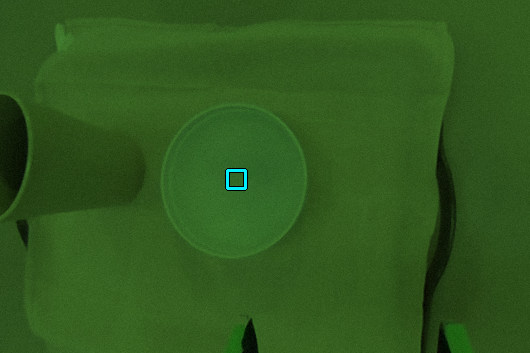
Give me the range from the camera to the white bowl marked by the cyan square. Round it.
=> The white bowl marked by the cyan square sits about 36 cm away.
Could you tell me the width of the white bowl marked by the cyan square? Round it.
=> Around 12 cm across.
